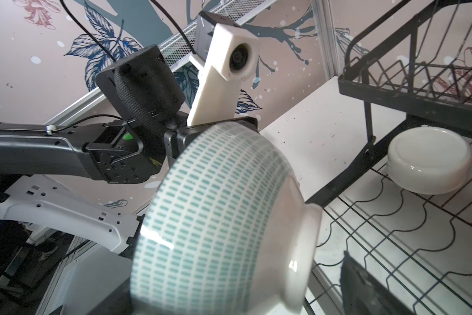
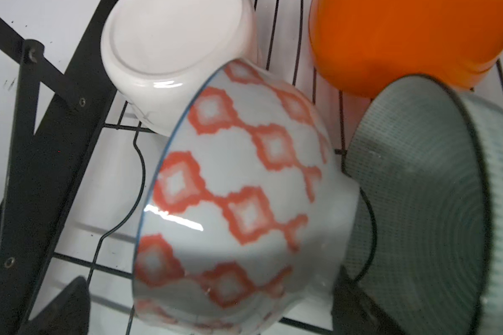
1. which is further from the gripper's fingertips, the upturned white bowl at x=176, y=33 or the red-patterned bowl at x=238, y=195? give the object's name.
upturned white bowl
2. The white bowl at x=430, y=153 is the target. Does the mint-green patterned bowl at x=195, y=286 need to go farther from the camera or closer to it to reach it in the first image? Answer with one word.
farther
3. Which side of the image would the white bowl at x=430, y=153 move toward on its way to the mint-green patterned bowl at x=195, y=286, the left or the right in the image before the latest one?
left
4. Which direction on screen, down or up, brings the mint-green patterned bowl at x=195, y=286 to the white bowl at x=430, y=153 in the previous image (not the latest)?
up
